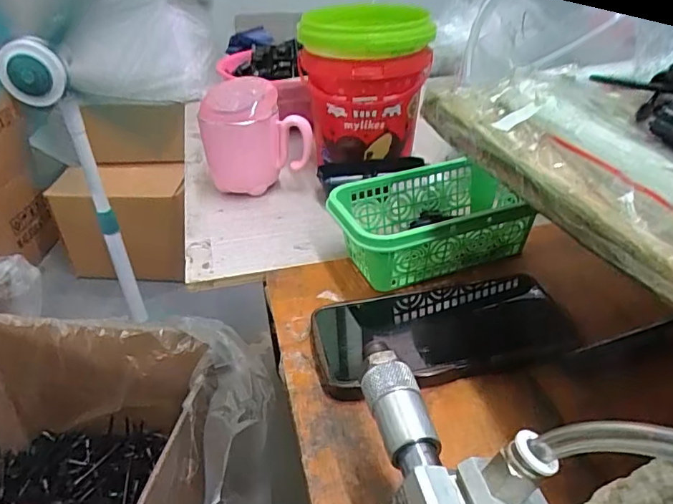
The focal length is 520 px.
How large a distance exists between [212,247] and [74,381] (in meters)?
0.551

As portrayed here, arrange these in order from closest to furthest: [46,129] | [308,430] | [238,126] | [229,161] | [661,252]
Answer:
[661,252], [308,430], [238,126], [229,161], [46,129]

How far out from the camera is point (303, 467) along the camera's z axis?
27.2cm

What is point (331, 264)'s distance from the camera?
16.69 inches

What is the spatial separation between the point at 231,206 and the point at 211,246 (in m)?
0.073

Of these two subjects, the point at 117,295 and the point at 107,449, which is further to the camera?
the point at 117,295

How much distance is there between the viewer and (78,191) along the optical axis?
127.9cm

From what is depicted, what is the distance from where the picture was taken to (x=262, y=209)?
513 millimetres

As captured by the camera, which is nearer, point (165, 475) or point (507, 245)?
point (507, 245)

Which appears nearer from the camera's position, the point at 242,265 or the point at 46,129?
the point at 242,265

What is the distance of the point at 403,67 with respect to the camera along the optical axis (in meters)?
0.498

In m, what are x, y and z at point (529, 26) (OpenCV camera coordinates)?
(0.208, -0.243, 0.570)

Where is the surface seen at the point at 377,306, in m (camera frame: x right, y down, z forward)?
(0.032, 0.042, 0.397)

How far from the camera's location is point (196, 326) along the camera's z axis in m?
0.740

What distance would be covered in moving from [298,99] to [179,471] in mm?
471

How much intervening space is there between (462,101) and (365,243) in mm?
110

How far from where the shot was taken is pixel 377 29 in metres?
0.469

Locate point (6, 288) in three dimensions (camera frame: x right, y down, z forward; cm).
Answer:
(-61.0, 6.8, 94.0)

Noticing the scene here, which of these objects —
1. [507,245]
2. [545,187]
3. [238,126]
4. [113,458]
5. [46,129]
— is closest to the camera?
[545,187]

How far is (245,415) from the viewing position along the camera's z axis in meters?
0.597

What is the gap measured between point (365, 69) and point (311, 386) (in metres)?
0.298

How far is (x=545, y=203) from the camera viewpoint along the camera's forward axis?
0.244 metres

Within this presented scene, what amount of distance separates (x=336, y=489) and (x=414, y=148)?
405 mm
